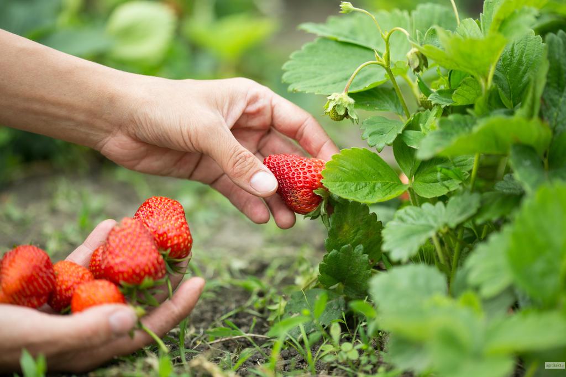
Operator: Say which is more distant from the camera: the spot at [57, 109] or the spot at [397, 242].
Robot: spot at [57, 109]
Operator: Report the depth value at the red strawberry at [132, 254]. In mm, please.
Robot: 524
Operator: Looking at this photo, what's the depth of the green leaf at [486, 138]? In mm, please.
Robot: 475
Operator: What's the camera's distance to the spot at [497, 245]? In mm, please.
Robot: 454
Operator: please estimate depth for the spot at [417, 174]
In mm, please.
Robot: 585
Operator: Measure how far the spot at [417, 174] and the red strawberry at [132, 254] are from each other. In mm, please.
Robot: 206
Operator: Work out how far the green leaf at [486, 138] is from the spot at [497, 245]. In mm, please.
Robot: 64
